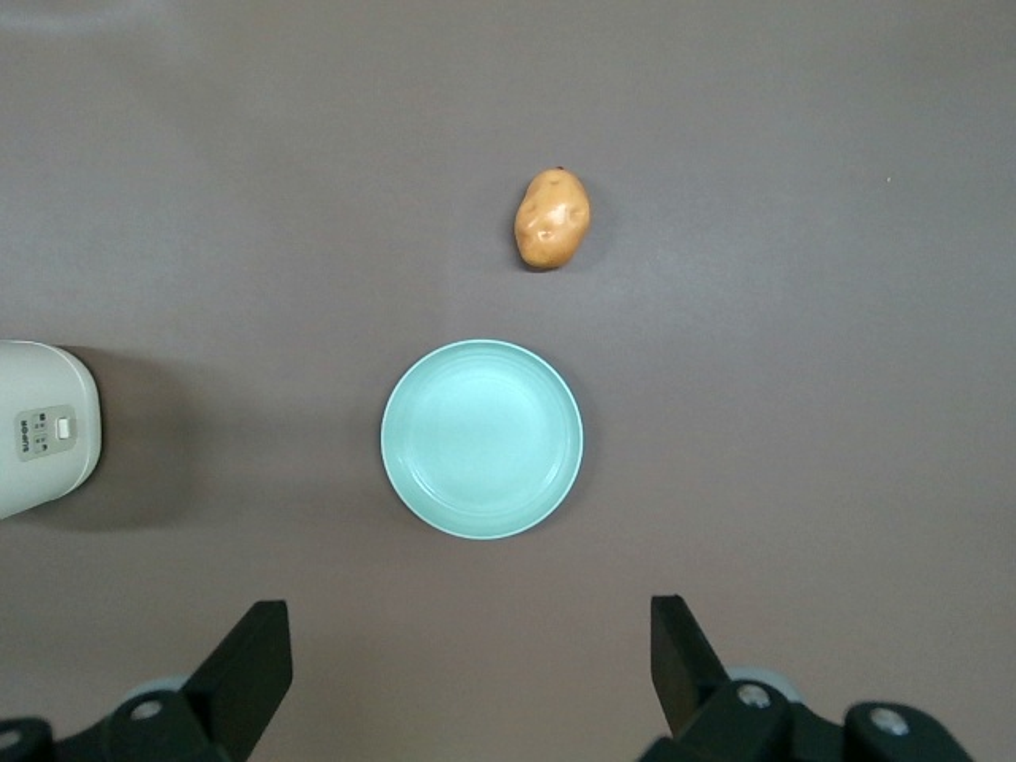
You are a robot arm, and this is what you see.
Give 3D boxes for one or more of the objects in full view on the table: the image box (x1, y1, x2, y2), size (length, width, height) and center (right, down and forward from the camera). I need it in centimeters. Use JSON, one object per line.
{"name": "turquoise plate", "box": [381, 340, 583, 540], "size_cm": [19.3, 19.2, 2.1], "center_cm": [-2.5, 5.9, 61.3]}

